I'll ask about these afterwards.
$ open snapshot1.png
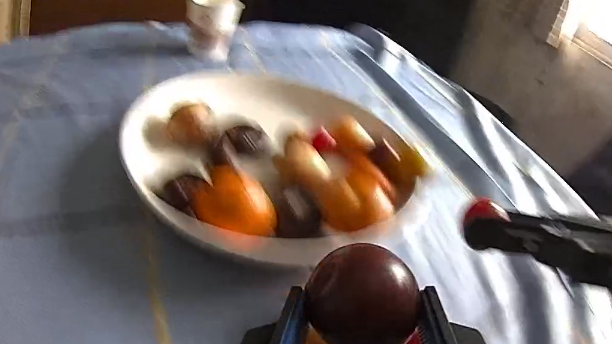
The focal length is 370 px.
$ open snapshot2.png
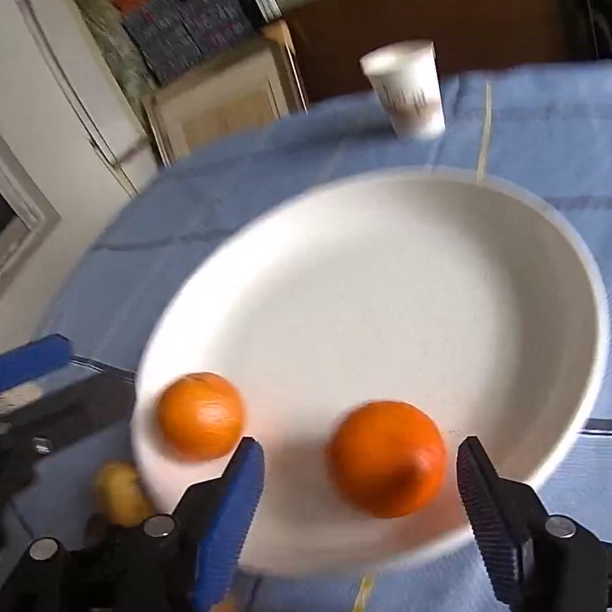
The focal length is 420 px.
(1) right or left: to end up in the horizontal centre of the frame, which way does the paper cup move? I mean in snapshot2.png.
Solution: Left.
